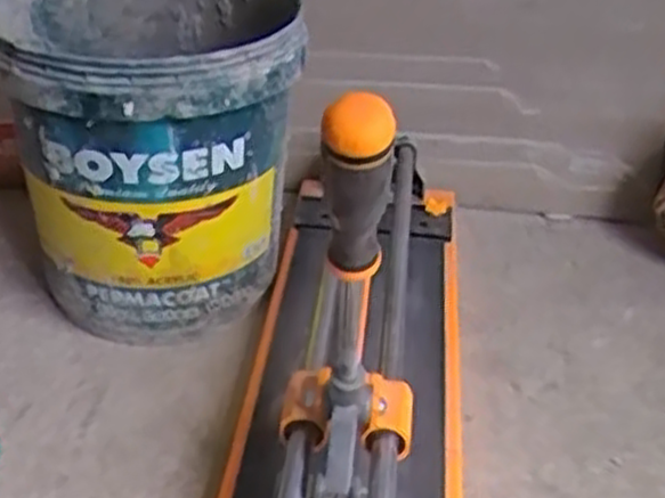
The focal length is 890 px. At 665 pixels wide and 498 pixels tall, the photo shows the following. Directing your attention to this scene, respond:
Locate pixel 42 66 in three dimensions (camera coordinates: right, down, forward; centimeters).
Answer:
(-23.9, -15.1, 72.3)

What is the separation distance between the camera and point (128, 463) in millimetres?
787

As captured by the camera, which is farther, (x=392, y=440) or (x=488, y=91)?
(x=488, y=91)

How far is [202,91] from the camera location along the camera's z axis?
28.80 inches

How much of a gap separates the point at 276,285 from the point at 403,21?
1.234 feet

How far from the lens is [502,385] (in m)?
0.889

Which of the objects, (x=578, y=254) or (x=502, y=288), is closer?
(x=502, y=288)

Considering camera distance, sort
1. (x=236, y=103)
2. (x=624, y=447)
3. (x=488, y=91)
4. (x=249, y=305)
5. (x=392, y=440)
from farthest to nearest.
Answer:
1. (x=488, y=91)
2. (x=249, y=305)
3. (x=624, y=447)
4. (x=236, y=103)
5. (x=392, y=440)

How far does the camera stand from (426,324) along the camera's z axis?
34.56 inches

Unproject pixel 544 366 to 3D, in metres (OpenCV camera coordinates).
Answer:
(0.212, 0.117, 0.900)

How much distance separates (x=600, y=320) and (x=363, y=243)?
2.000ft

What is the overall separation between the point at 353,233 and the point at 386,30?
0.713m

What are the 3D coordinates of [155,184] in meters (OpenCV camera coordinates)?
(-0.158, -0.058, 0.786)

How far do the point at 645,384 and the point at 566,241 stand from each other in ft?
0.769

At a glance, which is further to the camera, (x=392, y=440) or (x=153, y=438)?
(x=153, y=438)

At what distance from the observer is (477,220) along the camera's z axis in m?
1.129

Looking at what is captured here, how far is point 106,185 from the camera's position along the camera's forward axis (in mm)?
782

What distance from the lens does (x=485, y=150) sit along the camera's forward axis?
114.4 cm

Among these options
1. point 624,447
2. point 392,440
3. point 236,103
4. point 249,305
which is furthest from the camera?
point 249,305

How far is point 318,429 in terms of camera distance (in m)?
0.692

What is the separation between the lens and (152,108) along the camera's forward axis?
720 millimetres

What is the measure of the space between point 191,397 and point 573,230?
538 millimetres

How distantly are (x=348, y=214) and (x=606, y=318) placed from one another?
64.5 cm
